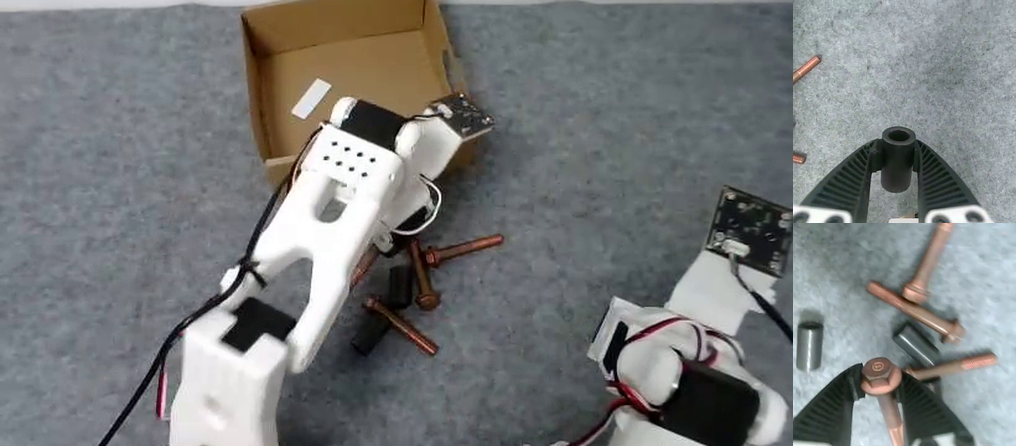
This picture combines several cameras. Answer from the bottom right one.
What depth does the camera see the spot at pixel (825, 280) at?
15 centimeters
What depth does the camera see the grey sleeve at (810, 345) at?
15 centimeters
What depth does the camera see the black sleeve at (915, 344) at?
16 centimeters
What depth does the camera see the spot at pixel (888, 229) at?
14 centimeters
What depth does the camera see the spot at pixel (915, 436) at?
8 centimeters
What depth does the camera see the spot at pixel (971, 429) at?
22 centimeters
